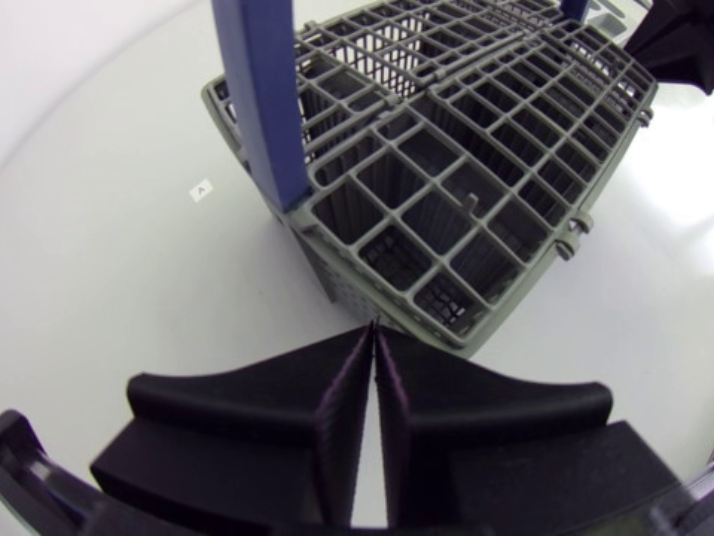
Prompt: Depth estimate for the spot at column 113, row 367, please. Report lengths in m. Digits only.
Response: 0.200

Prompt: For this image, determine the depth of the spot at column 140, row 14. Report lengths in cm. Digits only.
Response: 32.4

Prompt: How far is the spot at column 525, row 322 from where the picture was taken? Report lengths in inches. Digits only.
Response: 7.9

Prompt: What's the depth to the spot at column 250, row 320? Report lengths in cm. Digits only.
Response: 21.0

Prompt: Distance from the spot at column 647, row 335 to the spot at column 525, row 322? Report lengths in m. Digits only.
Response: 0.119

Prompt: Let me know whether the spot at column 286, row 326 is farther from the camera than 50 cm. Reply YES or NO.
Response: NO

